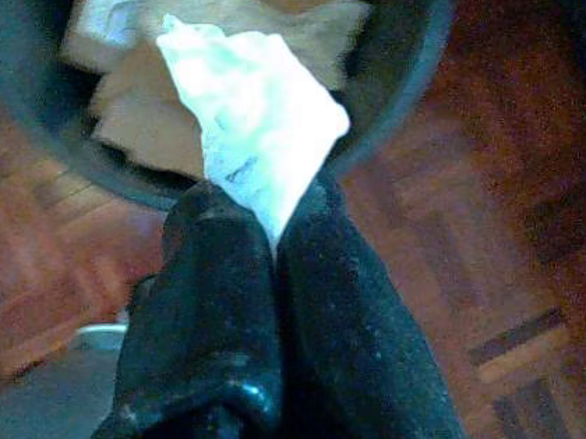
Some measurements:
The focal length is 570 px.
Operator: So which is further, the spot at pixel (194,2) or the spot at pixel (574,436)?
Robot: spot at pixel (574,436)
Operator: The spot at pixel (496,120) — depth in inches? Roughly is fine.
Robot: 25
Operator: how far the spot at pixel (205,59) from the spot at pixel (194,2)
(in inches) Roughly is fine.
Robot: 16
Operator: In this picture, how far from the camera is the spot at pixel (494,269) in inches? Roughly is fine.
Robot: 26
